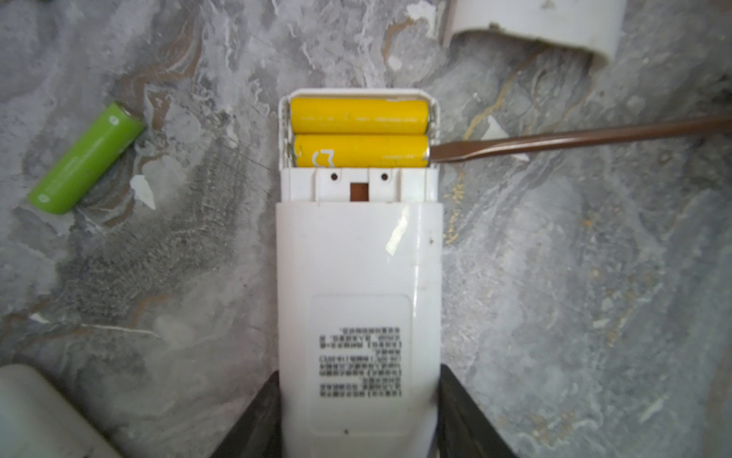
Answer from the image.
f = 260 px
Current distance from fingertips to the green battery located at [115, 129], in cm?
About 11.6 cm.
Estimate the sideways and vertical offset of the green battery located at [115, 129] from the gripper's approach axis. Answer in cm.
Left: 7.9 cm; up: 7.9 cm.
